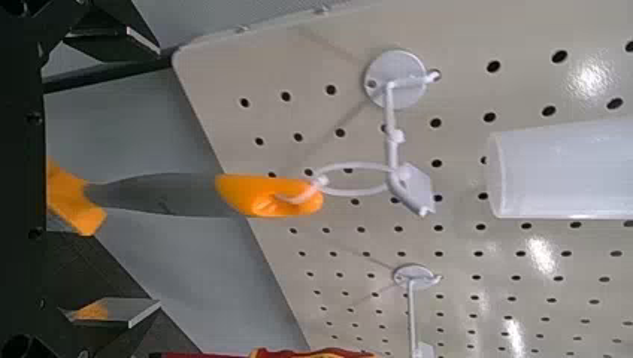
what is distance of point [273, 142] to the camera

About 22.2 cm.

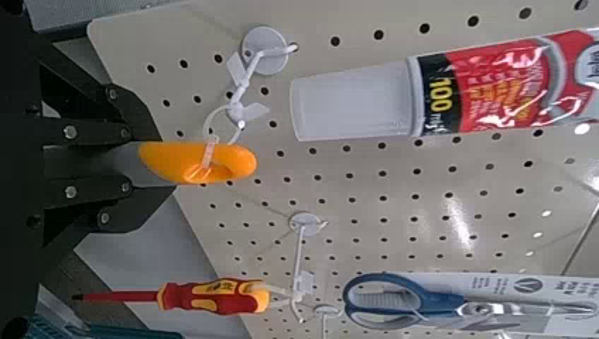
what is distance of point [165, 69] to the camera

About 23.7 cm.

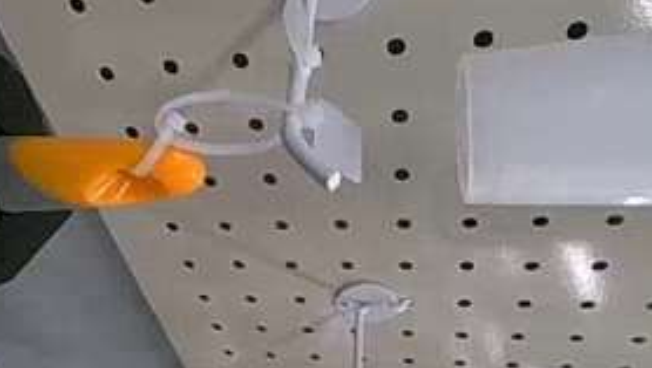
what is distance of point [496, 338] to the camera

About 28.7 cm.

